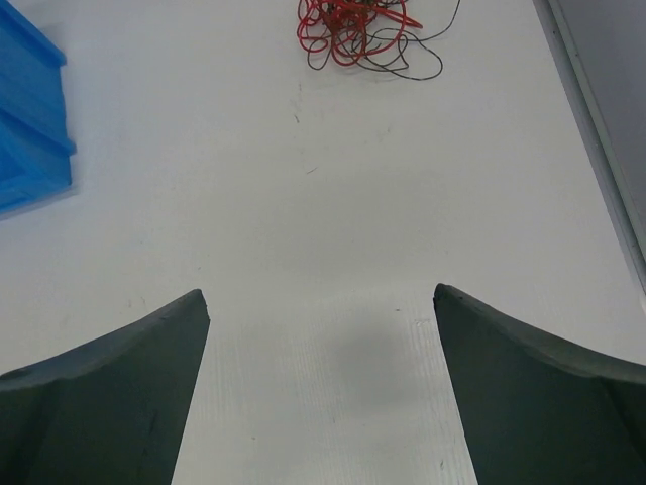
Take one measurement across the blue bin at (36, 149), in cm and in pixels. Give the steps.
Actual size ≈ 20.3 cm
Edge pixels: (37, 29), (37, 199)
Size in the image = 199 - 29 = 170 px
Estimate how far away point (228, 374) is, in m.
0.39
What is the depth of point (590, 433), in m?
0.06
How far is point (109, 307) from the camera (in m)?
0.42
